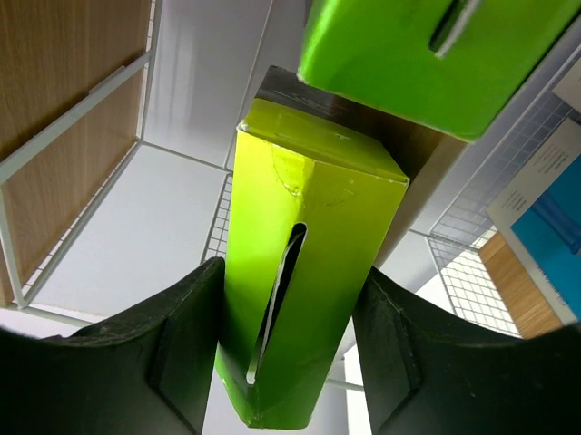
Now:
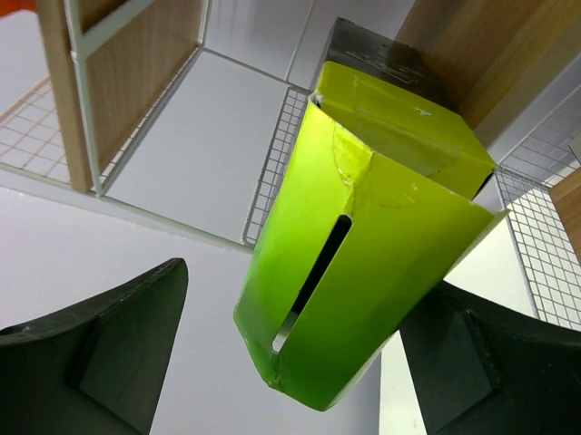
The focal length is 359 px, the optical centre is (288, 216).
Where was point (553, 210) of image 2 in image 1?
[484, 271]
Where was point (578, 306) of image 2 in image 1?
hidden
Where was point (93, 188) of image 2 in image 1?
[14, 300]
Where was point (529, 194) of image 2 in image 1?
[461, 257]
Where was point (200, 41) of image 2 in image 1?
[138, 135]
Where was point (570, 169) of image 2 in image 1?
[492, 231]
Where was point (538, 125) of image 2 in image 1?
[457, 196]
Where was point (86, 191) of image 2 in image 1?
[6, 305]
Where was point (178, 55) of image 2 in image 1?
[114, 153]
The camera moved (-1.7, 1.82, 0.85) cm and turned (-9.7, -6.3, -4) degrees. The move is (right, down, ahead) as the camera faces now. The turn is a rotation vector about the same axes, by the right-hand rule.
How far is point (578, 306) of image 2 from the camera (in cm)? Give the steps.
Same point in image 1: hidden, so can't triangulate
Depth ≈ 29.7 cm
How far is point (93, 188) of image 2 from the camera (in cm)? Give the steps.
Same point in image 1: (14, 300)
Lens distortion: small
Without the rotation = (14, 300) rotated by (9.7, 6.3, 4) degrees = (74, 218)
Parallax in y = 218 - 188 = 30 px
Pixels from centre = 218 - 216 = 2 px
Depth = (focal length × move down - pixels from centre × move ahead) / parallax = (359 × 1.82 - 2 × 0.85) / 30 = (653.38 - 1.7) / 30 = 651.68 / 30 = 21.7 cm
